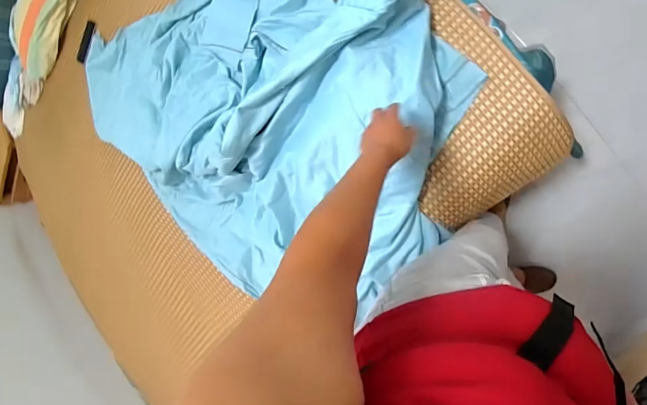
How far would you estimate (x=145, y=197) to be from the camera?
1237mm

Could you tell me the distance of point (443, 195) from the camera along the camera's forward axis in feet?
2.764

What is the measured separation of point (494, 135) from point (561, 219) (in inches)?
23.56

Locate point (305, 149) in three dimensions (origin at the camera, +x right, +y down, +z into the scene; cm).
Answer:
(-3.8, -10.6, 85.5)

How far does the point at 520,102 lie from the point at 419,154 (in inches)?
8.85

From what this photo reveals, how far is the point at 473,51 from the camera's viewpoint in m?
0.766

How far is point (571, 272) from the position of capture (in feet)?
3.756

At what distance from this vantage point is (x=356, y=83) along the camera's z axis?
75.6cm

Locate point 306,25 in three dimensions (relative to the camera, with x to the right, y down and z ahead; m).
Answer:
(-0.058, -0.385, 0.872)

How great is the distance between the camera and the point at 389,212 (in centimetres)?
82.2

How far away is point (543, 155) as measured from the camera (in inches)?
30.78

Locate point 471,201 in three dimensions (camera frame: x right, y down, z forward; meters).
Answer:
(0.311, -0.002, 0.847)

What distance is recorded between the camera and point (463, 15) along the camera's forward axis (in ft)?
2.505

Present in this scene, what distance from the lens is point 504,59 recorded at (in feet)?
2.411
